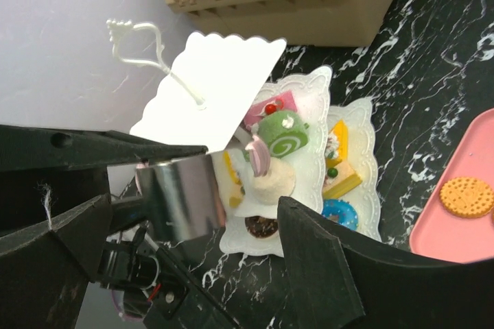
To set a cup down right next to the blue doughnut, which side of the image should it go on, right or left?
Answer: right
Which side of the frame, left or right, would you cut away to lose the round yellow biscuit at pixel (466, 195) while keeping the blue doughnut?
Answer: right
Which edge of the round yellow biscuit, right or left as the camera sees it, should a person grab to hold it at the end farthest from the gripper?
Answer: right
